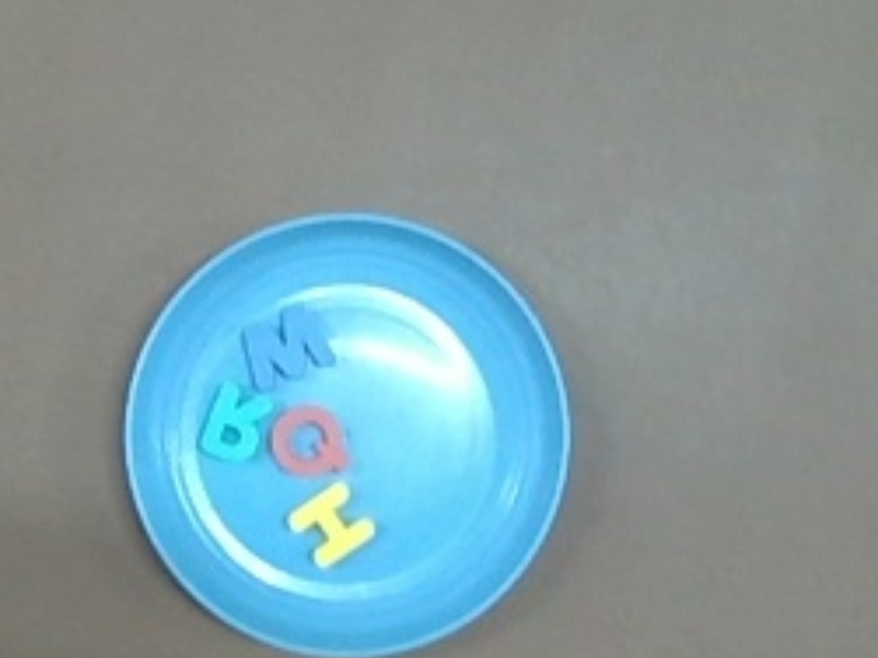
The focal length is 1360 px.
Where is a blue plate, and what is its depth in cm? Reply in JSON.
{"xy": [348, 407], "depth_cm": 62.1}
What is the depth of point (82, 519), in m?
0.635
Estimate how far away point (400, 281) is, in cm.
61.2
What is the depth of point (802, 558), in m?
0.627
